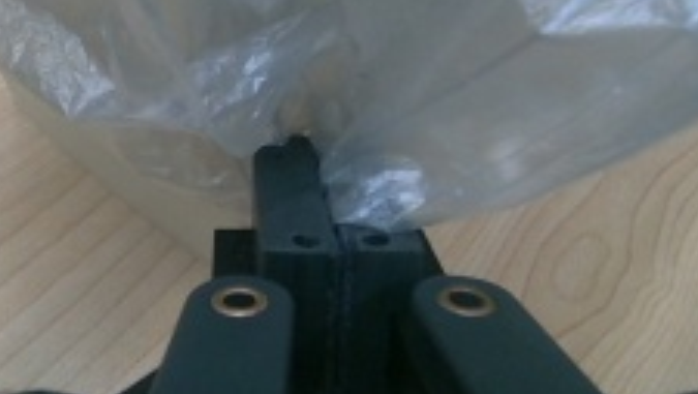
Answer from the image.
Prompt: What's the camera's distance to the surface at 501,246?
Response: 20.6 centimeters.

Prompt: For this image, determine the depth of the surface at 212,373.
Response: 6.2 centimeters.

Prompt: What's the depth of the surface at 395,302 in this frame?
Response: 8.5 centimeters.

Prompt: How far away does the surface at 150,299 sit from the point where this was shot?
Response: 18.2 centimeters.

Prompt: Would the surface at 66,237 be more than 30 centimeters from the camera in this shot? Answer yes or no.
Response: No.

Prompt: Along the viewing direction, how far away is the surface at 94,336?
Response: 17.4 centimeters.

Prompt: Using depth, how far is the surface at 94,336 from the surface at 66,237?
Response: 3.3 centimeters.

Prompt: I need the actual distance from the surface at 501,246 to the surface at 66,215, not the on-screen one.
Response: 12.8 centimeters.

